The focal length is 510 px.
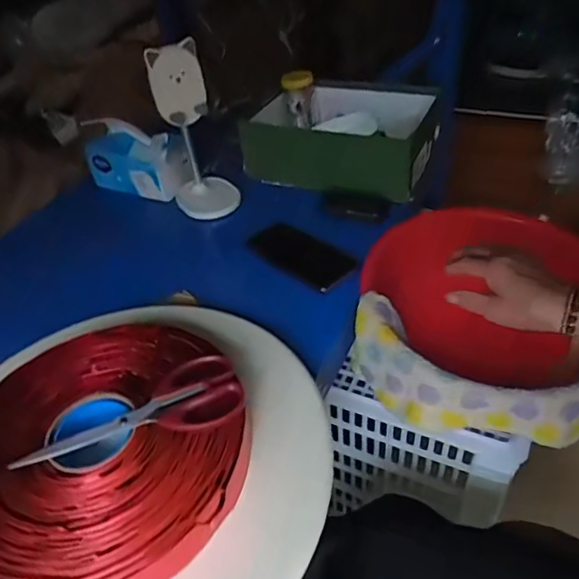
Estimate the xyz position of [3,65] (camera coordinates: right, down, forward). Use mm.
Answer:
(-756, -592, 1351)

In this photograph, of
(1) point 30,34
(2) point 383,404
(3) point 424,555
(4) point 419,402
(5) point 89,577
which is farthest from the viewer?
(1) point 30,34

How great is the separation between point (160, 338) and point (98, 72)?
40.49 inches

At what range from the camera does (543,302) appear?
1.505ft

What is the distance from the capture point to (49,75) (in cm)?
132.7

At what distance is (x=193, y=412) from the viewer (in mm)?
460

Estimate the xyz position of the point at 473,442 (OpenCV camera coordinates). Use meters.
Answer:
(0.224, 0.186, 0.621)

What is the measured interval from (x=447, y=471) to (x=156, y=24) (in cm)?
111.1

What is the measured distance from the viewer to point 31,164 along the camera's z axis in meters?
1.173

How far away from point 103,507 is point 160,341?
0.174 meters

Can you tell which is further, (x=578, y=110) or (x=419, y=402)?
(x=578, y=110)

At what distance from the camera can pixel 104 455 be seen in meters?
0.446

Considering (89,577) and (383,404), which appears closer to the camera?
(89,577)

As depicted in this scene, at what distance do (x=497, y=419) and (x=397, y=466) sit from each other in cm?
22.2

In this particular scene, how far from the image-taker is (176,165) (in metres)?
0.858

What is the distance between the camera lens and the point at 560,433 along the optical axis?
0.551 m

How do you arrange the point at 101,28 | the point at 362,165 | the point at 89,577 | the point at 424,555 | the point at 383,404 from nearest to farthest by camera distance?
the point at 89,577 → the point at 424,555 → the point at 383,404 → the point at 362,165 → the point at 101,28

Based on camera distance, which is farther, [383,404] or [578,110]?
[578,110]

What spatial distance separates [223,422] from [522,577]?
1.031 ft

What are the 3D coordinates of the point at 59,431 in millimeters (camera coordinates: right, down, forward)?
(-207, 128, 463)

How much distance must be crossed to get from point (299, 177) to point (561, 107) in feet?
2.619

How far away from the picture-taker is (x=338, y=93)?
94.6 centimetres

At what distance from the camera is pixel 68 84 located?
1.331 metres
